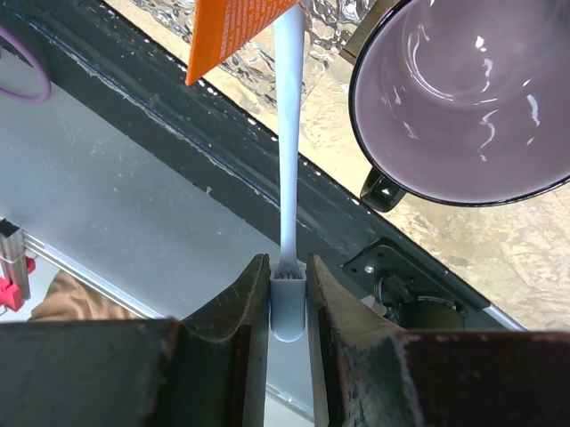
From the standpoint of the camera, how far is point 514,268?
307 mm

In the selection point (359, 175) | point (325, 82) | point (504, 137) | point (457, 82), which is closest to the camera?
point (504, 137)

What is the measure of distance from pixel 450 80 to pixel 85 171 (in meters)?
0.407

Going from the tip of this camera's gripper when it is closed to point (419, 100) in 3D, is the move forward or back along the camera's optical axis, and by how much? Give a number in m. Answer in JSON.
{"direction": "forward", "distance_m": 0.041}

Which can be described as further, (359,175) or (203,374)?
(359,175)

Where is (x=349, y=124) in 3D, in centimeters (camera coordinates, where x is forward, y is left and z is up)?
(26.6, -4.4, 7.2)

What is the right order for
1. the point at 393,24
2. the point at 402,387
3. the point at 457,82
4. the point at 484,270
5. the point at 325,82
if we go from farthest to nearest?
the point at 484,270, the point at 325,82, the point at 457,82, the point at 393,24, the point at 402,387

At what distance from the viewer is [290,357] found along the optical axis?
597 millimetres

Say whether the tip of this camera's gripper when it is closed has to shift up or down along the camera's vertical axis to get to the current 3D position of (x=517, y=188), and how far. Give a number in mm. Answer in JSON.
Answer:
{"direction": "up", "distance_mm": 30}

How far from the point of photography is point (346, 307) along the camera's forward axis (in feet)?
0.286

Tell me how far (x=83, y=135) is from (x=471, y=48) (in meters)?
0.373

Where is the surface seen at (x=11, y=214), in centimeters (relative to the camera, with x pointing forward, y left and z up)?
(58.5, 47.5, 0.7)

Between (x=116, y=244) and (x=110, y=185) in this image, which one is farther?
(x=116, y=244)

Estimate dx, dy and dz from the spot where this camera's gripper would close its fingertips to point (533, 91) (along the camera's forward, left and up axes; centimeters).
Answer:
(1.1, -11.3, 7.7)

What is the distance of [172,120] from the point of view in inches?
12.60

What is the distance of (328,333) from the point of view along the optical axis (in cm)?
6.9

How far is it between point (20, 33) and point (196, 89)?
0.171m

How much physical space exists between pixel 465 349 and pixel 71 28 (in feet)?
1.205

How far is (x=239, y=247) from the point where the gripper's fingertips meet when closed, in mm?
276

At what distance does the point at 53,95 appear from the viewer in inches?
13.64

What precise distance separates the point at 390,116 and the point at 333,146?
0.432ft

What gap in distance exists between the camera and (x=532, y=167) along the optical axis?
0.136m

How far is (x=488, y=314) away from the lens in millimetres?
355

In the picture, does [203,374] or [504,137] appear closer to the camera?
[203,374]

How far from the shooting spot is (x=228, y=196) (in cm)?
36.0

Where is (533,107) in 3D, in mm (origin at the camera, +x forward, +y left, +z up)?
(155, -108, 50)

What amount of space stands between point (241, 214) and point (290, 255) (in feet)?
0.813
